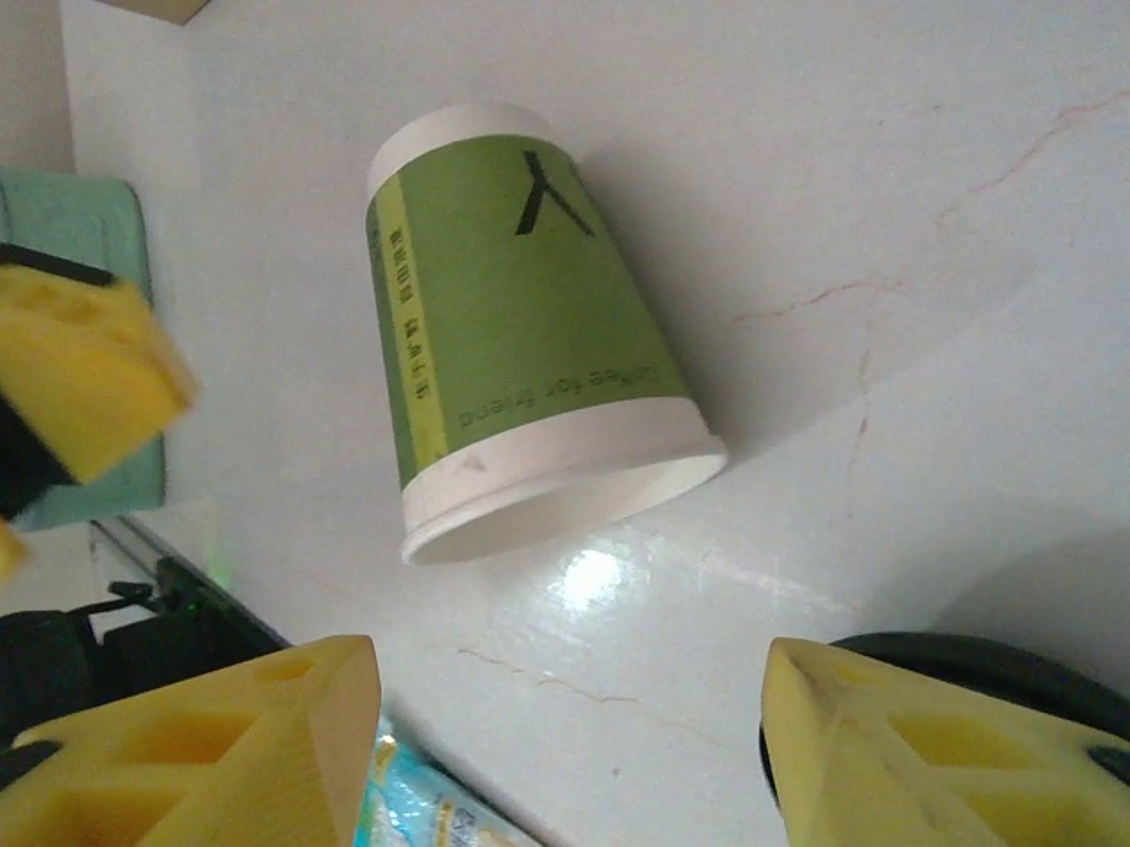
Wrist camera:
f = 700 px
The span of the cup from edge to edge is 0.068 metres.
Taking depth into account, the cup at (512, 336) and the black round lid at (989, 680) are 0.122 metres apart.
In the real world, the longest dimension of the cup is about 0.130 metres.
